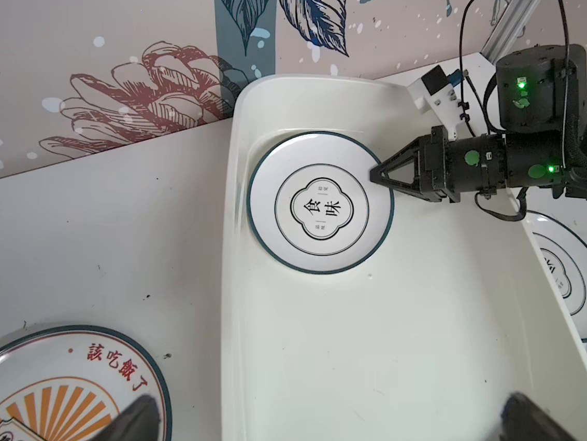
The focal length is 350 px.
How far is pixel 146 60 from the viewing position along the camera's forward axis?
0.424 metres

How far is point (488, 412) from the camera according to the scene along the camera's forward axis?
1.136 ft

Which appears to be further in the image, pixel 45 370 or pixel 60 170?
pixel 60 170

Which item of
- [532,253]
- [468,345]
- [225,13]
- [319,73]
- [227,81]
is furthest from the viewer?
[319,73]

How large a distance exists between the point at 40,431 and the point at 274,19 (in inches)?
18.57

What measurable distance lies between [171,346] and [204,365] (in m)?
0.036

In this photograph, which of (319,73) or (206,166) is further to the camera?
(319,73)

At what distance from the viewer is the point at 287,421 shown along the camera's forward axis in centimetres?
32.4

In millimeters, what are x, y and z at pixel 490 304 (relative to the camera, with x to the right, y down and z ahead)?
(236, 93, 397)

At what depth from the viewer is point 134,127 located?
0.476 m

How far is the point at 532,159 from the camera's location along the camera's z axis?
0.319 meters

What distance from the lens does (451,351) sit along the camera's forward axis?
1.231ft

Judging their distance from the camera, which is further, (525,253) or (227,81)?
(227,81)

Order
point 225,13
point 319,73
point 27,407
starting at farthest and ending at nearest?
point 319,73
point 225,13
point 27,407

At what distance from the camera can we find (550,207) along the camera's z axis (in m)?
0.521

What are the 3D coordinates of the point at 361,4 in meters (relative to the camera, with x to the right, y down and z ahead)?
(0.106, -0.308, 0.518)

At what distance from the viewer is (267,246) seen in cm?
40.4

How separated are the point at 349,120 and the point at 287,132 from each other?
93mm

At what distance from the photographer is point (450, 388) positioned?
0.355 metres

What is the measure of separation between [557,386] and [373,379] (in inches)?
6.95

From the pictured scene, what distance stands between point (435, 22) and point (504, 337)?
0.536 m

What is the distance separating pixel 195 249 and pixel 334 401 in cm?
21.0

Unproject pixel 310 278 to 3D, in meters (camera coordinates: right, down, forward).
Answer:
(0.022, 0.060, 0.399)
